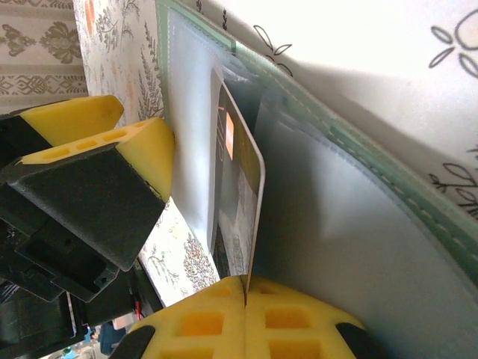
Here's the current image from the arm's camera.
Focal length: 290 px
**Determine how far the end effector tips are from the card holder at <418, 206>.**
about 60 millimetres

